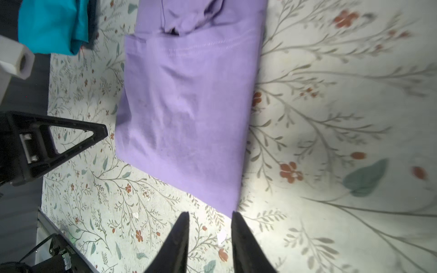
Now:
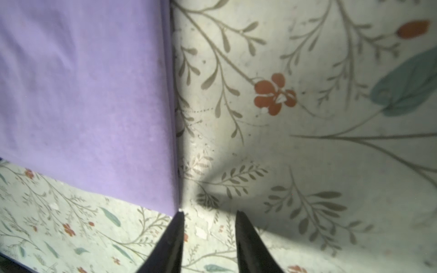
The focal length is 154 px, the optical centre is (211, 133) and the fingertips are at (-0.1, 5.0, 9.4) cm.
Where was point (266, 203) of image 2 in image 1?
[285, 239]
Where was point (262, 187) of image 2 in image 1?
[283, 227]
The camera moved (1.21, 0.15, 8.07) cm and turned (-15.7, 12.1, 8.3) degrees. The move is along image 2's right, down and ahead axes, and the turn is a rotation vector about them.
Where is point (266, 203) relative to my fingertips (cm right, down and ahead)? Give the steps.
Same point in image 1: (285, 239)
Lens distortion: small, but non-square pixels can throw off triangulation
Estimated depth ≈ 9.0 cm
Right of the camera ≈ 3.2 cm
Down from the camera ≈ 3.9 cm
Offset = (right, down, depth) - fingertips = (3.2, 3.9, 9.0) - (-0.1, 5.0, 9.4) = (3.3, -1.1, -0.4) cm
Is that point where the fingertips would close? maybe
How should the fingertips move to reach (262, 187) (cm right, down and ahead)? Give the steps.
Same point in image 1: (283, 227)
Lens distortion: small, but non-square pixels can throw off triangulation
Estimated depth ≈ 8.8 cm
Right of the camera ≈ 3.0 cm
Down from the camera ≈ 2.9 cm
Offset = (right, down, depth) - fingertips = (3.0, 2.9, 8.8) - (-0.1, 5.0, 9.4) = (3.1, -2.1, -0.6) cm
Is that point where the fingertips would close? no
